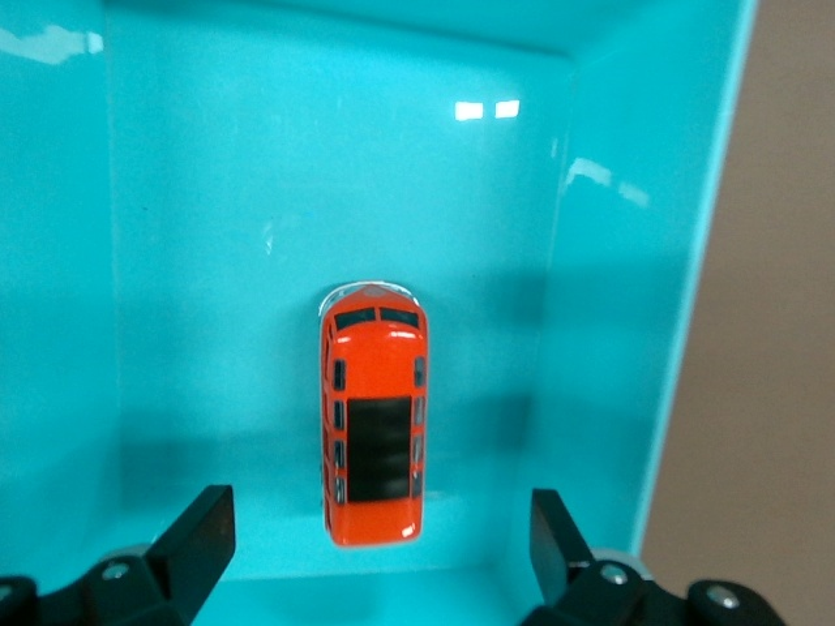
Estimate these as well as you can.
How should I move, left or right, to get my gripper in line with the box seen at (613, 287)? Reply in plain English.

To grasp the box seen at (613, 287), the jaws have to slide right.

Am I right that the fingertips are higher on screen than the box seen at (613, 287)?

No.

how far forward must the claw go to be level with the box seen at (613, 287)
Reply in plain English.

Ignoring sideways offset, the box seen at (613, 287) is ahead of the fingertips along the approach axis by 5.9 cm.

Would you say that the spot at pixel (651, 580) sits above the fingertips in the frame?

No.

